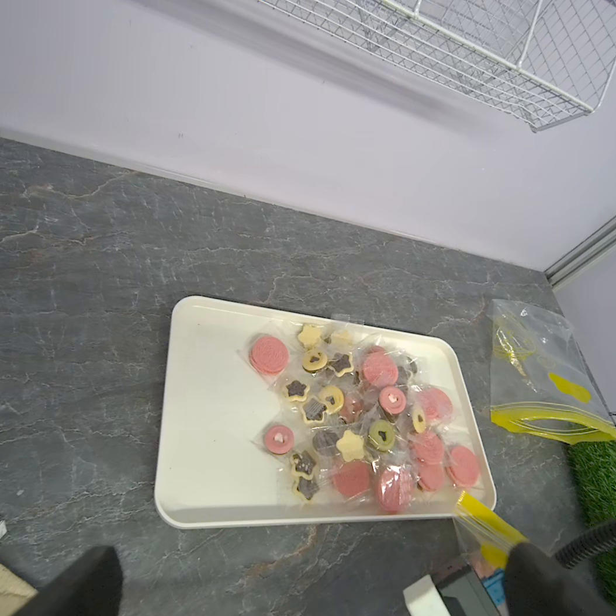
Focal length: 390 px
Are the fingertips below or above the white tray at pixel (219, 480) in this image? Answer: Below
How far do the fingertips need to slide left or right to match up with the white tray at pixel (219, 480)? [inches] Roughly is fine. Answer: Left: 3 in
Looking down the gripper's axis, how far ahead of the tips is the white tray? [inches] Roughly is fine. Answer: 9 in
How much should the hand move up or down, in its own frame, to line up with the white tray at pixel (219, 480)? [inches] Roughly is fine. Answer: Down: 7 in
